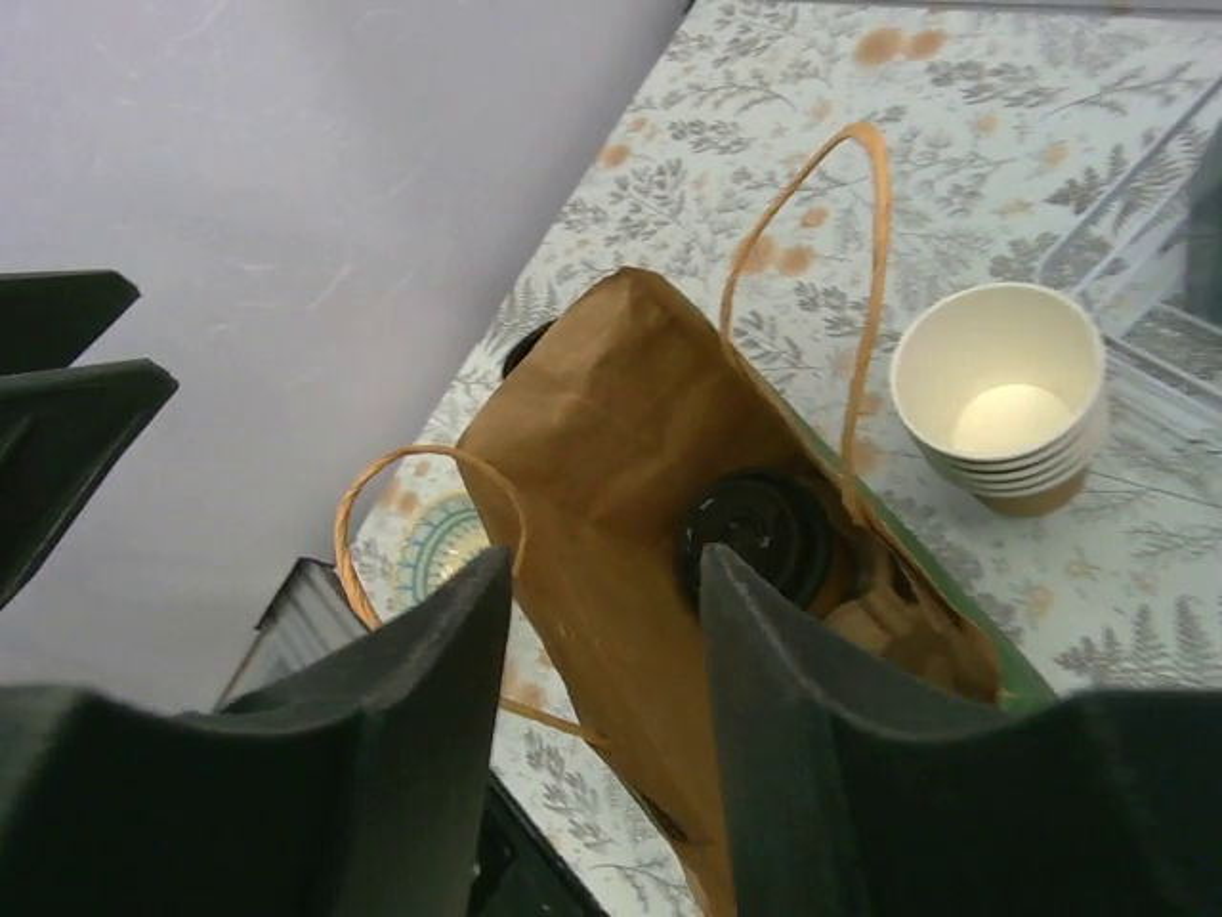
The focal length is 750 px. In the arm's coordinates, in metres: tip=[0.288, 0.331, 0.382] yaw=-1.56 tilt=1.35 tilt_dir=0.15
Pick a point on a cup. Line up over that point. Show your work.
Cup: pixel (999, 400)
Where the gripper would land: (954, 729)
Error right in the image ≈ 0.067 m
Error up in the image ≈ 0.123 m
Image right, in the arm's axes = (cos(yaw), sin(yaw)) = (cos(-1.56), sin(-1.56)) = (0.011, -1.000)
Image up, in the arm's axes = (-sin(yaw), cos(yaw)) = (1.000, 0.011)
Move = error right * image right + error up * image up = 0.067 * (0.011, -1.000) + 0.123 * (1.000, 0.011) = (0.124, -0.066) m
Goal = tip + move = (0.288, 0.331) + (0.124, -0.066) = (0.412, 0.265) m
Length of the move = sqrt(0.124^2 + (-0.066)^2) = 0.140 m
Already lined up (within 0.02 m)? 0.140 >= 0.02, so no
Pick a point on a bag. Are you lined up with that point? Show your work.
Bag: pixel (634, 405)
Where the gripper would land: (954, 729)
Error right in the image ≈ -0.082 m
Error up in the image ≈ 0.133 m
Image right, in the arm's axes = (cos(yaw), sin(yaw)) = (cos(-1.56), sin(-1.56)) = (0.011, -1.000)
Image up, in the arm's axes = (-sin(yaw), cos(yaw)) = (1.000, 0.011)
Move = error right * image right + error up * image up = -0.082 * (0.011, -1.000) + 0.133 * (1.000, 0.011) = (0.132, 0.083) m
Goal = tip + move = (0.288, 0.331) + (0.132, 0.083) = (0.420, 0.414) m
Length of the move = sqrt(0.132^2 + 0.083^2) = 0.156 m
Lined up (within 0.02 m)? 0.156 >= 0.02, so no
